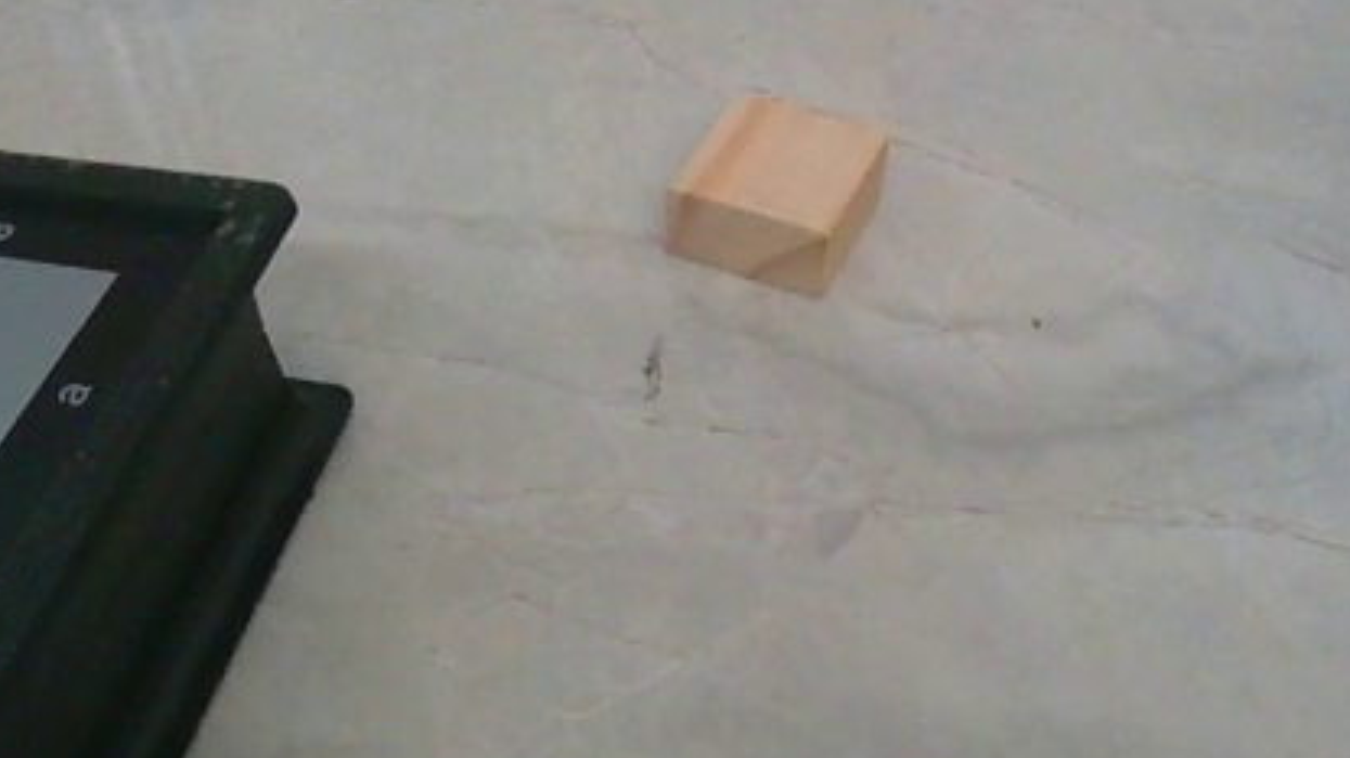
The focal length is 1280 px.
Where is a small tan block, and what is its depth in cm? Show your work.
Location: (775, 196)
Edge pixels: (688, 165), (865, 219)
Span in the image = √((865 − 688)² + (219 − 165)²) = 185 px
Physical span ≈ 3.2 cm
Distance from the camera = focal length × physical span ÷ span in the image = 1280 × 3.2 ÷ 185 = 22.1 cm
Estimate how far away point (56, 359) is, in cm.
15.4
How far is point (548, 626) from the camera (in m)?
0.177
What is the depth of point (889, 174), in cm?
23.7
